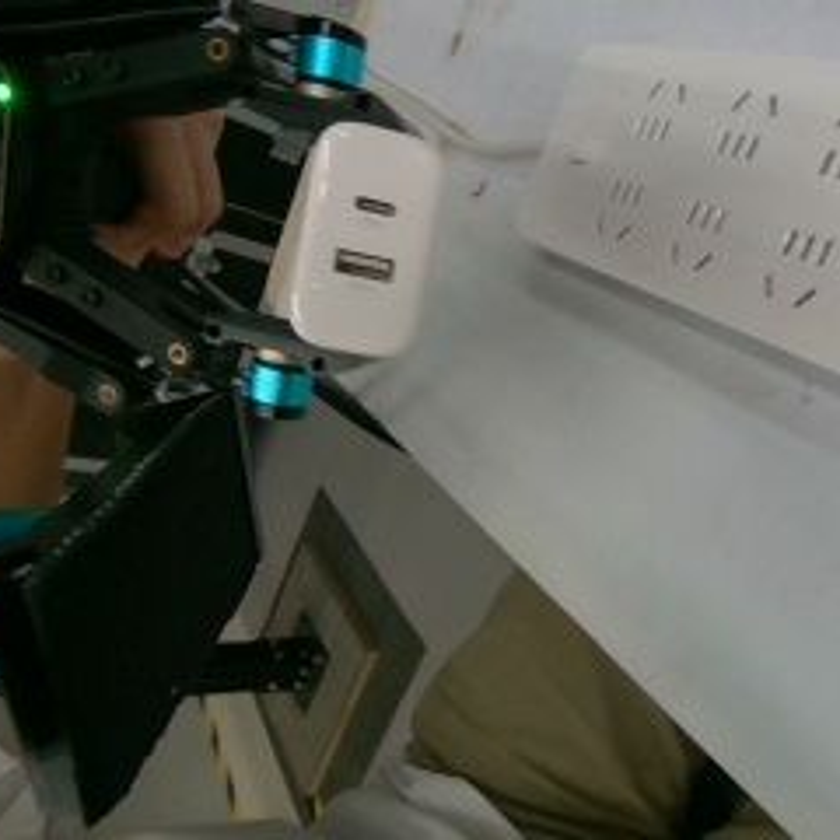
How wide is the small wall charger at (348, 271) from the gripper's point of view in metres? 0.030 m, roughly.
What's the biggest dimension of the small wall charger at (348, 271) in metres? Estimated 0.049 m.
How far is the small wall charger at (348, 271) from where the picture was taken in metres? 0.168 m, roughly.
